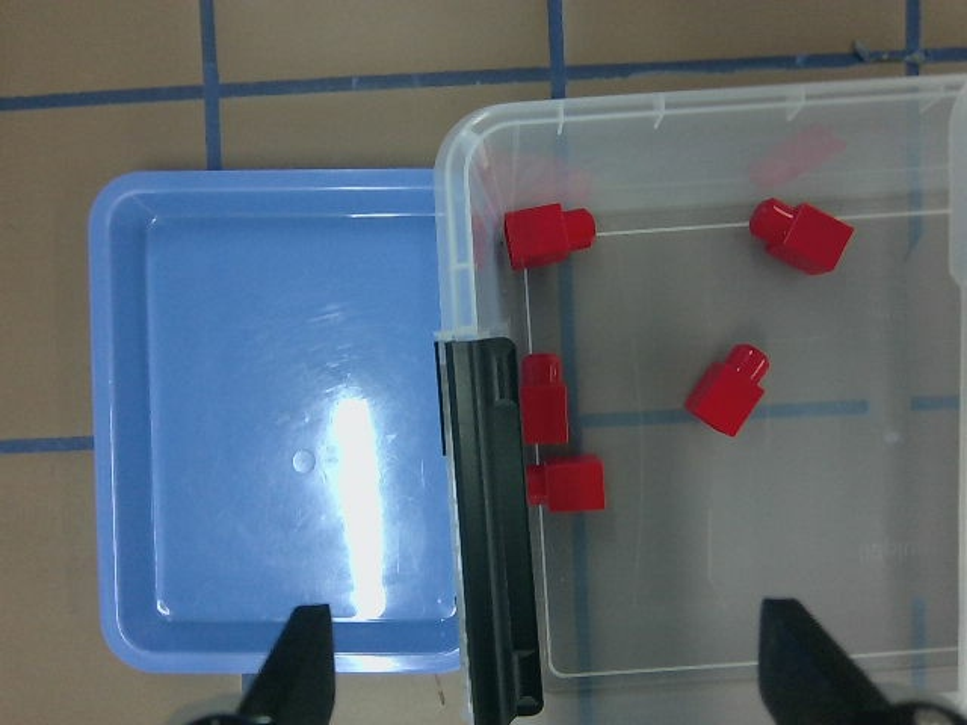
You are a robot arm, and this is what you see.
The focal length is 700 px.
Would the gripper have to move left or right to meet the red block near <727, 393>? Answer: Right, I think.
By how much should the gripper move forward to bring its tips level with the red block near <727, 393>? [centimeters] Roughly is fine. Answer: Still 29 cm.
